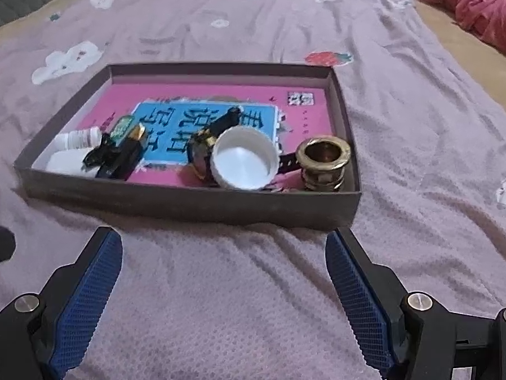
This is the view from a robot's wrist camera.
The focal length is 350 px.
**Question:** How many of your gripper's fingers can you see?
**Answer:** You can see two of my gripper's fingers.

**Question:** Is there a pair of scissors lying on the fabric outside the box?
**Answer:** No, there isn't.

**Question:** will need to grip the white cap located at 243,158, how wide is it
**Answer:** ~0.051 m

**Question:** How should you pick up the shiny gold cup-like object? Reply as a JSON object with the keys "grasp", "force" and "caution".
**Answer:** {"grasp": "from above, with one finger on each side of its outer wall", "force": "gentle but firm, as the shiny surface may be slippery", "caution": "avoid hitting the box's rim or knocking the items next to it"}

